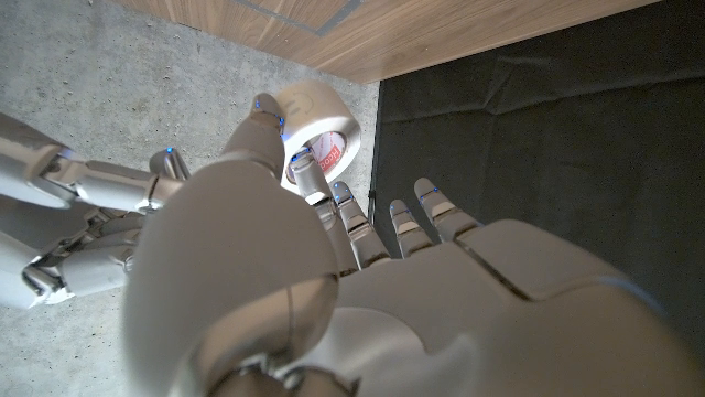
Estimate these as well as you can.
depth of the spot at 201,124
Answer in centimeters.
~61.9 cm
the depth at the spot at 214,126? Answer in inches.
~24.9 in
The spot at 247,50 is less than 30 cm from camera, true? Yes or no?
no
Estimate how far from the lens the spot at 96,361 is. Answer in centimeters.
~61.7 cm
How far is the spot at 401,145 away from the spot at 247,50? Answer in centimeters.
~47.2 cm
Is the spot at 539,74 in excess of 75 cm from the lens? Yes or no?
no
